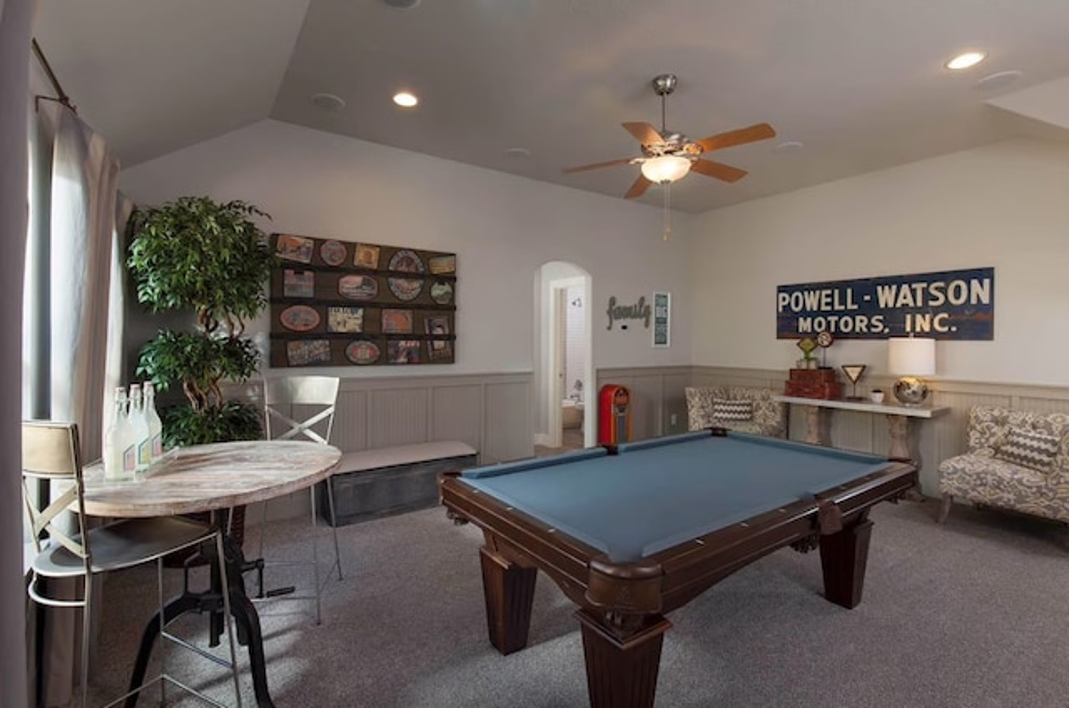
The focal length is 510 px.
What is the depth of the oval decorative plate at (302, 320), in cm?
384.6
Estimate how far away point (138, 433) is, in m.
1.79
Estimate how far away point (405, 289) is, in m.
4.34
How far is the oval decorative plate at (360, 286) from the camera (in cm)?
410.5
